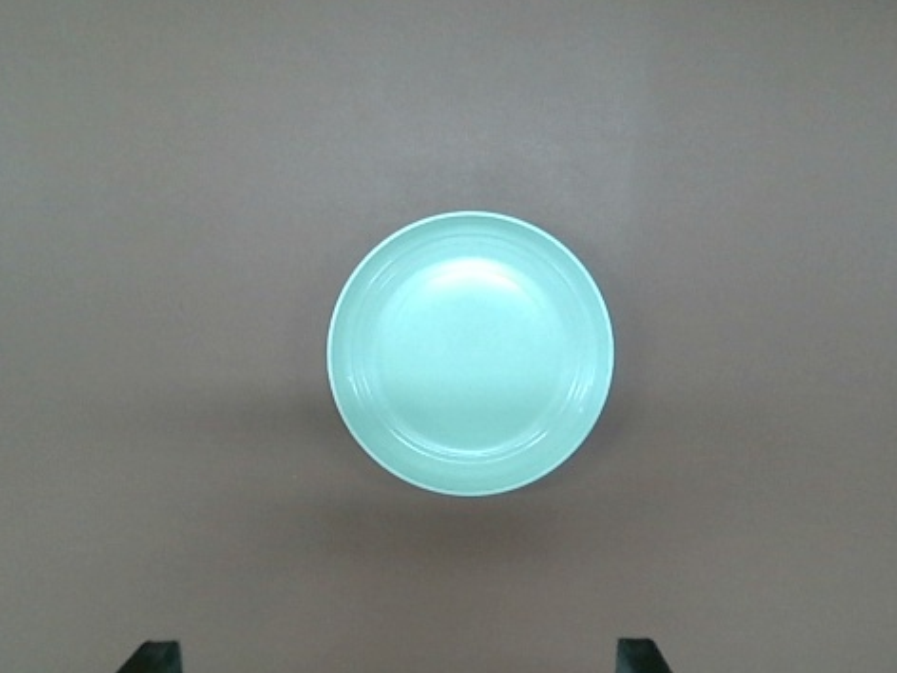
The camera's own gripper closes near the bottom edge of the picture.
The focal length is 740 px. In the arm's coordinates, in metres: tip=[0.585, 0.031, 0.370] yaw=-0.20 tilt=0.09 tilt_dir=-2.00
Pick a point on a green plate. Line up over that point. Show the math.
Green plate: pixel (472, 354)
Going straight down, the gripper lands at: (442, 373)
Offset right in the picture ≈ 0.022 m
Offset up in the picture ≈ 0.014 m
Picture right, in the arm's axes = (cos(yaw), sin(yaw)) = (cos(-0.20), sin(-0.20)) = (0.980, -0.199)
Picture up, in the arm's axes = (-sin(yaw), cos(yaw)) = (0.199, 0.980)
Move = offset right × picture right + offset up × picture up = 0.022 × (0.980, -0.199) + 0.014 × (0.199, 0.980) = (0.024, 0.009) m
New position = tip + move = (0.585, 0.031) + (0.024, 0.009) = (0.609, 0.040) m
Length of the move = √(0.024² + 0.009²) = 0.026 m
Lined up to begin with (within 0.02 m)? 0.026 ≥ 0.02, so no
